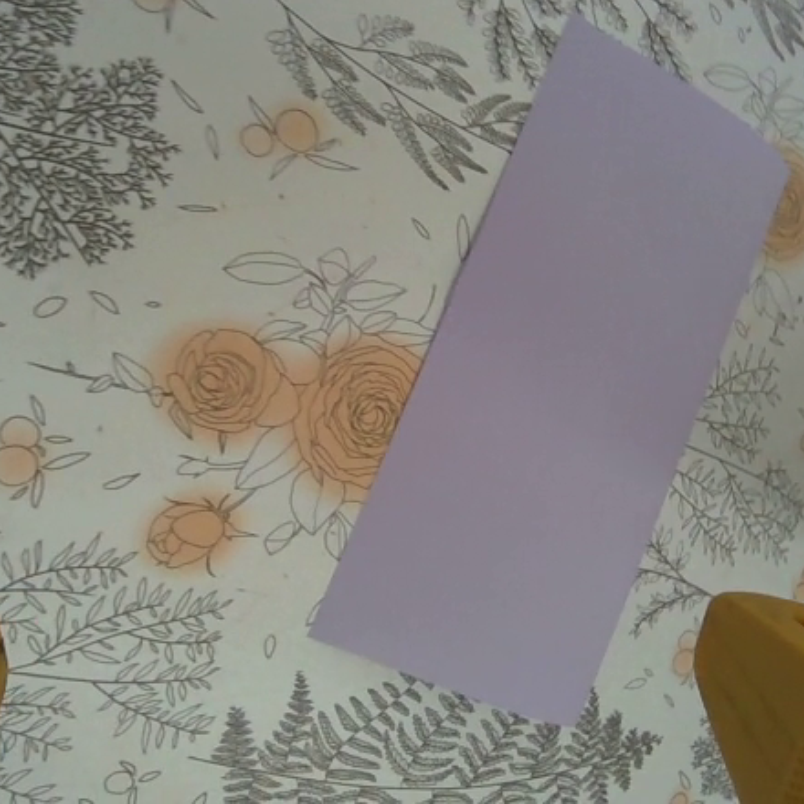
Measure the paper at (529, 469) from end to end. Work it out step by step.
Physical size ≈ 20.5 cm
Edge pixels: (440, 684), (690, 87)
Size in pixels = sqrt((690 - 440)^2 + (684 - 87)^2) = 647 px
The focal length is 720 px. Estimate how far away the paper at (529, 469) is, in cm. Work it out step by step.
Distance = focal length * physical size / size in pixels = 720 * 20.5 / 647 = 22.8 cm
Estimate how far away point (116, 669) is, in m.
0.18
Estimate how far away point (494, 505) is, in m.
0.22
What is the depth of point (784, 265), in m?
0.26
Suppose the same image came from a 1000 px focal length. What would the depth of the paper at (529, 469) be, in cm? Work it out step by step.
Distance = focal length * physical size / size in pixels = 1000 * 20.5 / 647 = 31.7 cm
